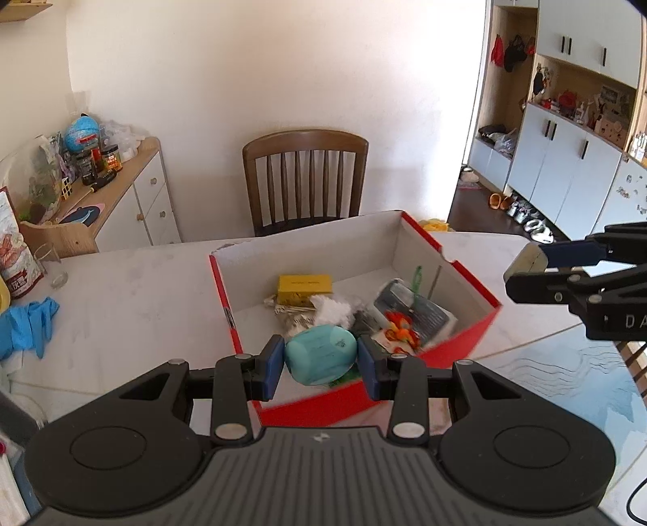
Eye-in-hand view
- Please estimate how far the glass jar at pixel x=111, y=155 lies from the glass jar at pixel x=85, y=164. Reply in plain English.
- Just about 0.090 metres.
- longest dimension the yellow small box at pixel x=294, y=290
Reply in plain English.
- 0.070 metres, roughly.
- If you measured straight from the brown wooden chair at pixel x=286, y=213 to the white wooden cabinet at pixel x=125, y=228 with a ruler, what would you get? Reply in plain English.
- About 0.643 metres.
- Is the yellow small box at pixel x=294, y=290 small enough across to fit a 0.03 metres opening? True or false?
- False.
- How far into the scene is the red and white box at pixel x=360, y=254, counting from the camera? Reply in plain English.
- About 0.452 metres.
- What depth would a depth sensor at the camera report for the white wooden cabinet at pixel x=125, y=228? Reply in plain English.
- 0.688 metres, roughly.
